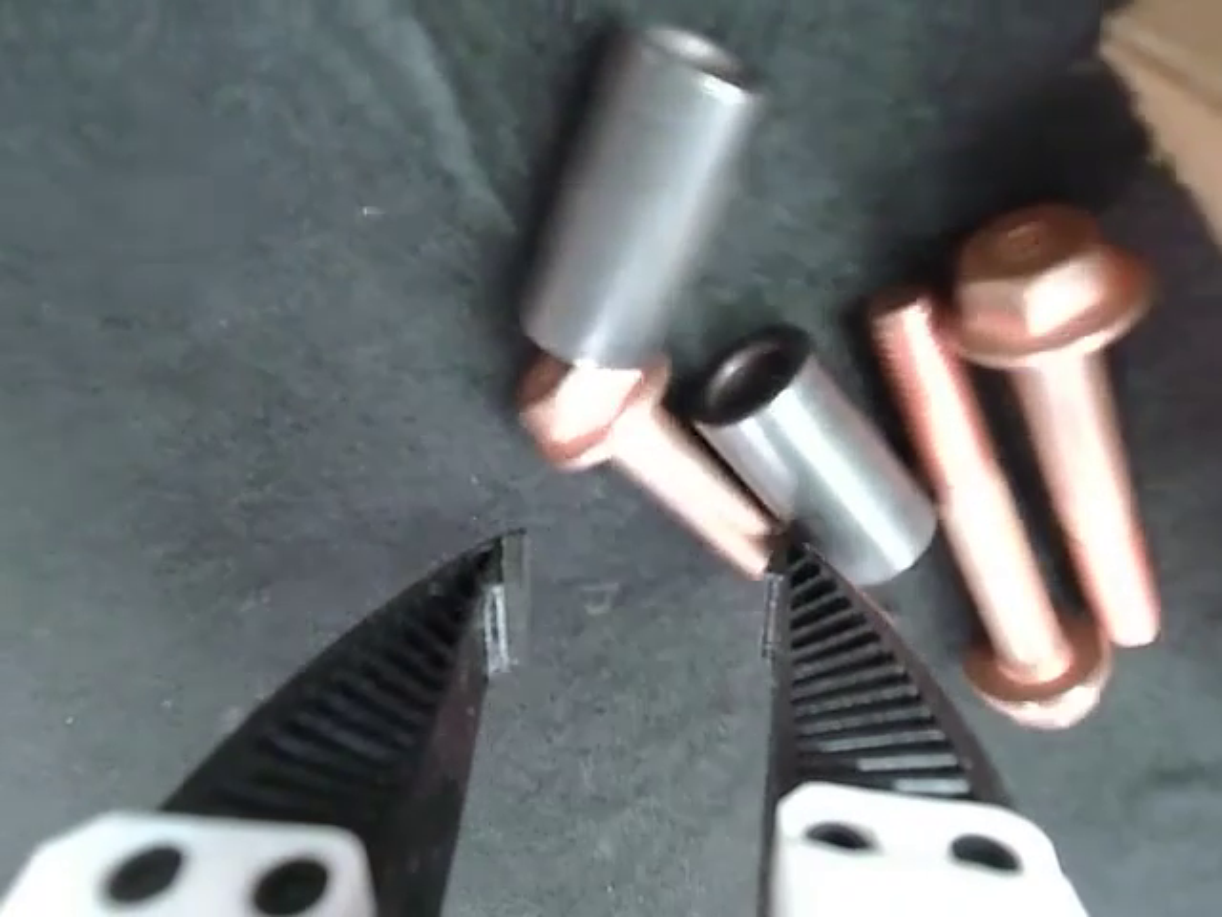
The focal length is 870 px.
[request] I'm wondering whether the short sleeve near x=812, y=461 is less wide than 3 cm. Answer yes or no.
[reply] Yes
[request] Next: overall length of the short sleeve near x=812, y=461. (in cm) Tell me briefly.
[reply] Somewhere around 4.1 cm.
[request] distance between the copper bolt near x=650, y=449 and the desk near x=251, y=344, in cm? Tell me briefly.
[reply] 5.6 cm
